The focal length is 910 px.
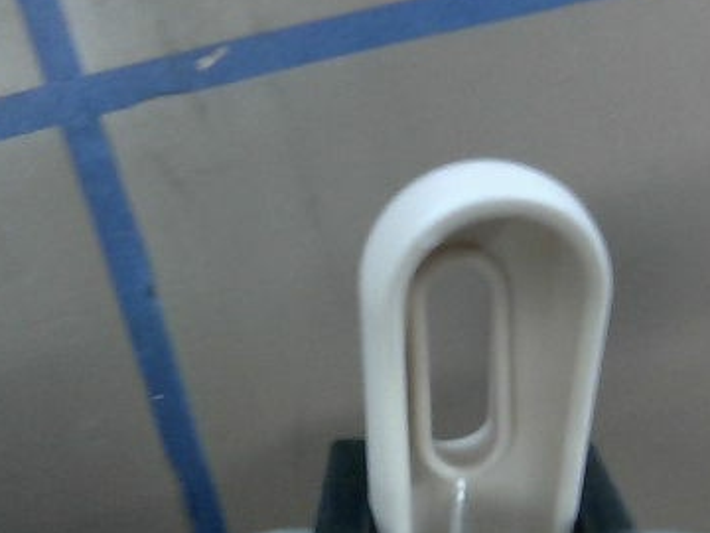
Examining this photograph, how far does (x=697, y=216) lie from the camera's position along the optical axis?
0.239 meters

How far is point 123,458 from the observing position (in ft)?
0.773

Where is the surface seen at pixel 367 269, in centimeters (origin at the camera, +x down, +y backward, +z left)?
(0.0, -12.5, -0.2)

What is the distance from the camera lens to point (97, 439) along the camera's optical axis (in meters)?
0.235

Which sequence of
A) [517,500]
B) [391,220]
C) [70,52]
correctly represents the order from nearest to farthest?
[391,220] → [517,500] → [70,52]

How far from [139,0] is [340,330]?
0.095m

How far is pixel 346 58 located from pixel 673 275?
0.339 feet

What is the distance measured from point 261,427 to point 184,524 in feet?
0.106

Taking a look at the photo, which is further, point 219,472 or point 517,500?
point 219,472

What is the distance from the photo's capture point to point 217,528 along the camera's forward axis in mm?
238

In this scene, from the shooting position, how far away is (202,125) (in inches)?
9.02

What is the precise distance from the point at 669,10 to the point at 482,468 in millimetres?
145

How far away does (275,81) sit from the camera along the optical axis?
229 millimetres

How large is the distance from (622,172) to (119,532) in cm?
16.0

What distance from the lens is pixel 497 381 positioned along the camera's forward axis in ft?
0.481

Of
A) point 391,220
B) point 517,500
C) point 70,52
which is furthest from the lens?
point 70,52

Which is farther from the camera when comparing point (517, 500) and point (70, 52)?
point (70, 52)

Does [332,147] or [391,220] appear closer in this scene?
[391,220]

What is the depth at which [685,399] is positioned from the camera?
0.243 metres

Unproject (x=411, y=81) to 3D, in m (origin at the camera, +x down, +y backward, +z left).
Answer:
(-0.047, -0.231, -0.014)

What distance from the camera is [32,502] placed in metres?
0.235

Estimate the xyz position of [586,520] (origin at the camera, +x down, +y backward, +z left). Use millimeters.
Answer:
(36, -129, -33)

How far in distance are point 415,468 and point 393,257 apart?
42mm
